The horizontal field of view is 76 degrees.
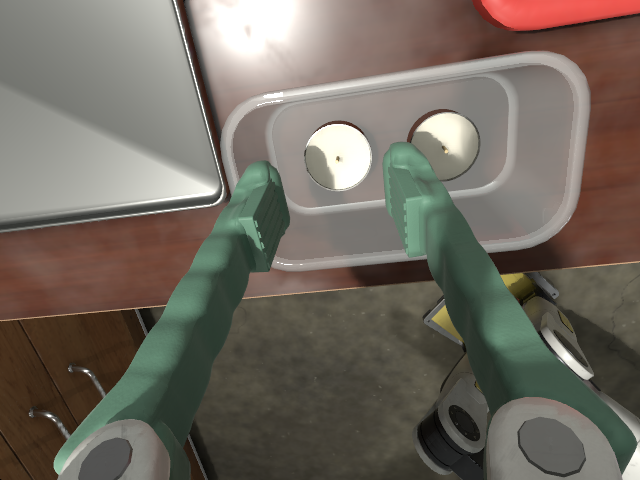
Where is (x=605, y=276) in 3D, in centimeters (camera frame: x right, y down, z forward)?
(76.2, 9.7, 108.4)

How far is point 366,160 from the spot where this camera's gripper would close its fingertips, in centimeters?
6.2

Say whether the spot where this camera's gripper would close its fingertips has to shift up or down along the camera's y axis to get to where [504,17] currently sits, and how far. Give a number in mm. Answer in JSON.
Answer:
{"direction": "up", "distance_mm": 85}

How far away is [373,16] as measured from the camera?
0.214 m

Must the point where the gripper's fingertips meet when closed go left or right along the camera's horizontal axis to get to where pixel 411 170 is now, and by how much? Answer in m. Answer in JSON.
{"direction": "right", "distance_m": 0.028}

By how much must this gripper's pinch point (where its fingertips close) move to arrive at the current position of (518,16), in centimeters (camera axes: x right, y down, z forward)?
(8.9, -8.5, 2.0)

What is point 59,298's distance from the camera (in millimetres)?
309

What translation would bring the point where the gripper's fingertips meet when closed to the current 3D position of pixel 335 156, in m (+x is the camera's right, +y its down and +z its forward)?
(0.003, -0.025, 0.055)

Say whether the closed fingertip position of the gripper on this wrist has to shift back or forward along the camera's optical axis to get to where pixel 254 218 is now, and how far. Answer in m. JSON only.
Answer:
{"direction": "back", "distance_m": 0.033}

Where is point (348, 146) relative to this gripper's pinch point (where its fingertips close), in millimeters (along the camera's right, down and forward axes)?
(10, -30, 52)

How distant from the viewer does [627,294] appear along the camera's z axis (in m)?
1.103

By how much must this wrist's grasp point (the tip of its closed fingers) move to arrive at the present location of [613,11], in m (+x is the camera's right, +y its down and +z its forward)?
(0.132, -0.085, 0.016)

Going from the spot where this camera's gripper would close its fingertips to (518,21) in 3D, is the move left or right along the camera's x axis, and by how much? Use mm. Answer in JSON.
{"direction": "right", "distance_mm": 90}

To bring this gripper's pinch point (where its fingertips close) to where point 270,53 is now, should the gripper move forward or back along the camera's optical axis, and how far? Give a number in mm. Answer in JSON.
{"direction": "forward", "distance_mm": 49}

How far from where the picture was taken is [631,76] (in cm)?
21.8

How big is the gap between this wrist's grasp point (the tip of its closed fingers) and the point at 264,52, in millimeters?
102

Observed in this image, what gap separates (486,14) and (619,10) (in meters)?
0.059

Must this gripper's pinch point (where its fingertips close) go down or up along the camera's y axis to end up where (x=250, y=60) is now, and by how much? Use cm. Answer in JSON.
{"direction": "up", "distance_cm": 7.8}
